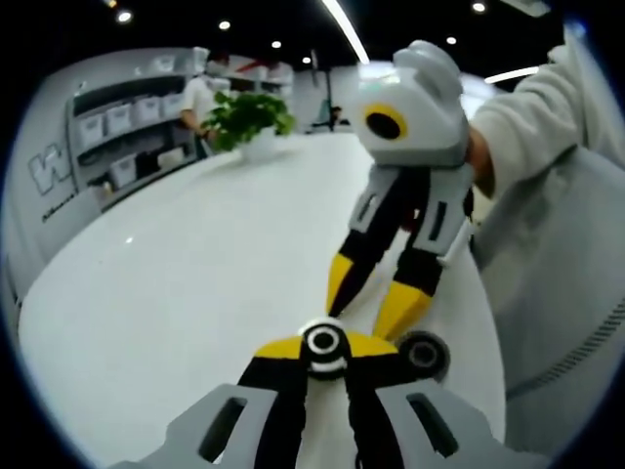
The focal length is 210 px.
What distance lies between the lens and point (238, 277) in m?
0.203

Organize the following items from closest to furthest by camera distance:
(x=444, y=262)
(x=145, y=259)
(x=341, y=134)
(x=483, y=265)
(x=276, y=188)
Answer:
(x=444, y=262), (x=483, y=265), (x=145, y=259), (x=276, y=188), (x=341, y=134)

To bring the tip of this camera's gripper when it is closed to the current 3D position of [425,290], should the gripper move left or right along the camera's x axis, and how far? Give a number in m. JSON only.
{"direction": "right", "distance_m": 0.057}

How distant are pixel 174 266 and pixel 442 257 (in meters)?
0.286

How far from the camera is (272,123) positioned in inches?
25.38

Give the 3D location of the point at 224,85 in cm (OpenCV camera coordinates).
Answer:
(-72.5, -116.0, 112.0)

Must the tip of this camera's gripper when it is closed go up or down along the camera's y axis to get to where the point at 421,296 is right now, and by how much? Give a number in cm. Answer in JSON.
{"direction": "up", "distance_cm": 2.6}

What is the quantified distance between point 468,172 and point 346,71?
5.515m

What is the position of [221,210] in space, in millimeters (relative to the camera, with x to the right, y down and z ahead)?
(-186, -54, 355)

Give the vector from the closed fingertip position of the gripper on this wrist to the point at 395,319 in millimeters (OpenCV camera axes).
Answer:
(40, -11, -5)

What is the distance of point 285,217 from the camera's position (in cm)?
31.2

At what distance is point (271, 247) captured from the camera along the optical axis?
0.246 metres

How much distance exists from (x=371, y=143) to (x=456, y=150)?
0.191ft

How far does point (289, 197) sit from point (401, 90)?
1.030ft

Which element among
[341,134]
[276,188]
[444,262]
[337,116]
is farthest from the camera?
[337,116]

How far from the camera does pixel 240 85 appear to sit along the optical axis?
2.508m

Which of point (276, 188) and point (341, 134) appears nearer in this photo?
point (276, 188)

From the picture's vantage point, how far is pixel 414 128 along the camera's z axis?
0.319 feet

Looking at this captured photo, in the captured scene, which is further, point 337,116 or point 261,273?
point 337,116

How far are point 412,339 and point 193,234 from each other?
12.77 inches

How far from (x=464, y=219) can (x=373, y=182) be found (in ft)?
0.272

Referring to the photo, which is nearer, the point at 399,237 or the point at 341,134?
the point at 399,237

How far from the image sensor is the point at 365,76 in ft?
12.271

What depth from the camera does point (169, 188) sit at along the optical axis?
59.4 centimetres

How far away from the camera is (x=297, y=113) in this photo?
175.49 inches

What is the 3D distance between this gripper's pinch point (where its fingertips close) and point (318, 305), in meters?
0.055

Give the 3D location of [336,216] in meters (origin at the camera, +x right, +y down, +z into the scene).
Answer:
(0.024, -0.034, 0.305)
